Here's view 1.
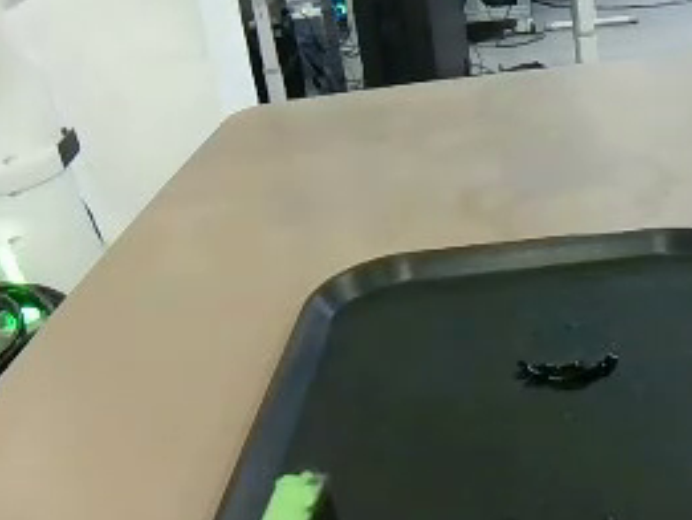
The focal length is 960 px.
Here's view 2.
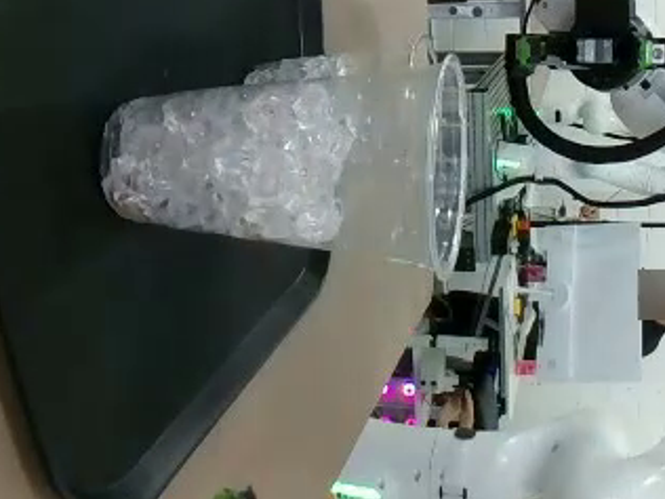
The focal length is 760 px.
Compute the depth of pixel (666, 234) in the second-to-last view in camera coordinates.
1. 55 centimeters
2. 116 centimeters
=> 1
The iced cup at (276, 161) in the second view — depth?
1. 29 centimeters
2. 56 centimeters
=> 1
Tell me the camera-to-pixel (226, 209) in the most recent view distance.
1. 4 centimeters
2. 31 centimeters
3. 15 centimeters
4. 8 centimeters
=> 2
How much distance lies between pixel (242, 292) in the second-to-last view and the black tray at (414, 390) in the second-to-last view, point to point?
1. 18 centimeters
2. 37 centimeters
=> 1
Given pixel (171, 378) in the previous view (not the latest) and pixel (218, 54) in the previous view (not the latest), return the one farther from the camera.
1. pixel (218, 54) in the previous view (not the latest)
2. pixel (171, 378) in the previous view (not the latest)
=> 1
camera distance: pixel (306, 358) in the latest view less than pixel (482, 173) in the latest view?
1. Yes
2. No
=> 1
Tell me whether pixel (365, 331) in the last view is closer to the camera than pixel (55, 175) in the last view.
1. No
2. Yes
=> 1
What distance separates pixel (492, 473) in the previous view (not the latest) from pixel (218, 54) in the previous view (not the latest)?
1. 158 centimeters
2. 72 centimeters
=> 1
